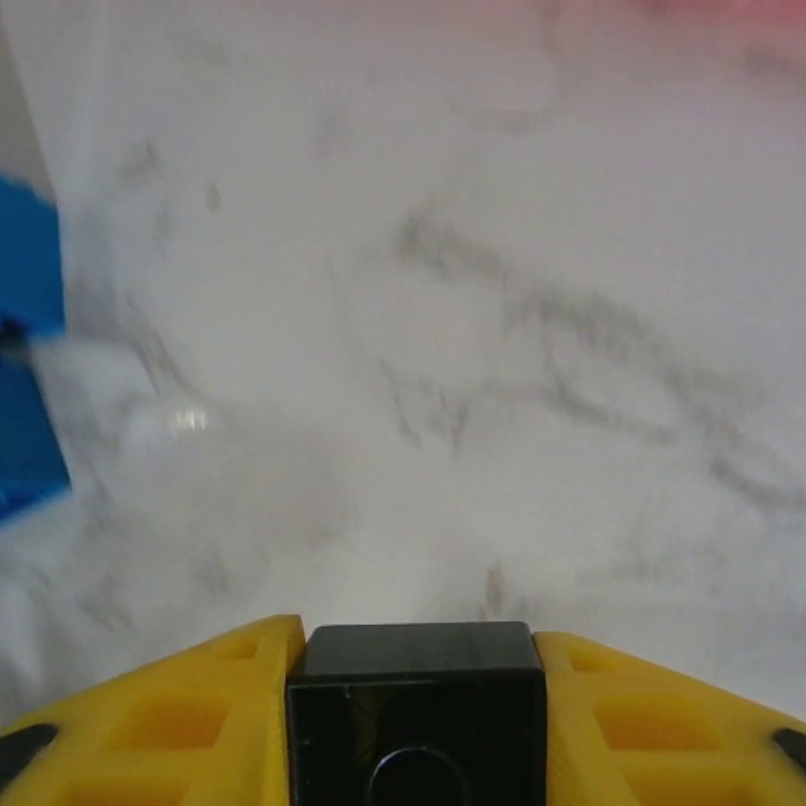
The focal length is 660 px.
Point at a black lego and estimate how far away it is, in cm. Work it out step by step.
Position in the image: (415, 714)
Edges: (287, 714), (544, 714)
Span in pixels = 544 - 287 = 257 px
Real span ≈ 2.7 cm
Depth = focal length · real span / span in pixels = 660 · 2.7 / 257 = 6.9 cm
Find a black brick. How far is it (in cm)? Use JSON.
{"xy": [415, 665], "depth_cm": 7.4}
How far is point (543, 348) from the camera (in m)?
0.164
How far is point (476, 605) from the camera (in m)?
0.159
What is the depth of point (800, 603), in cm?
14.7
